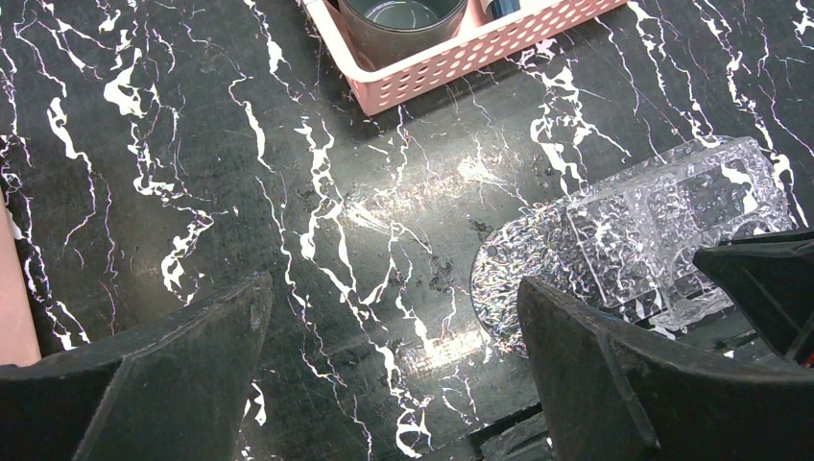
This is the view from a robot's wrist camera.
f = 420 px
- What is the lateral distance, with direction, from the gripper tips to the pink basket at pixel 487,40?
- right 6.5 cm
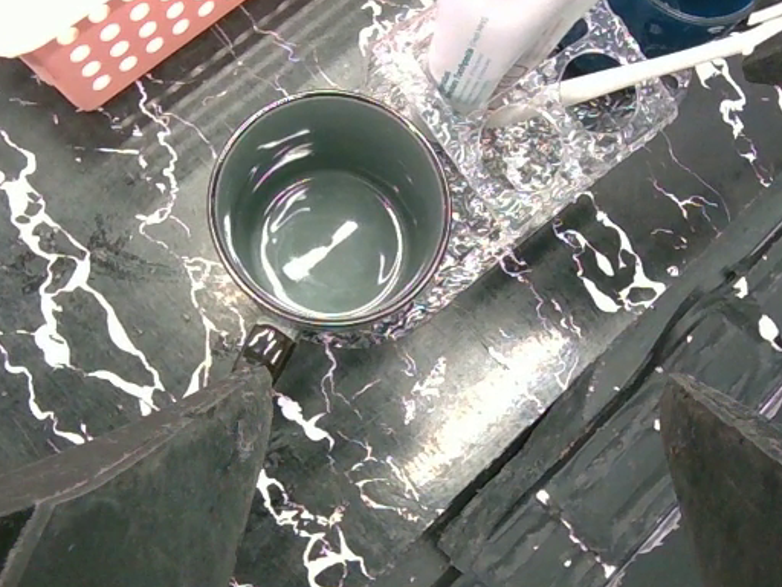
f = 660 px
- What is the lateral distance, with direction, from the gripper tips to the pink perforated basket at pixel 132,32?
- left 14.5 cm
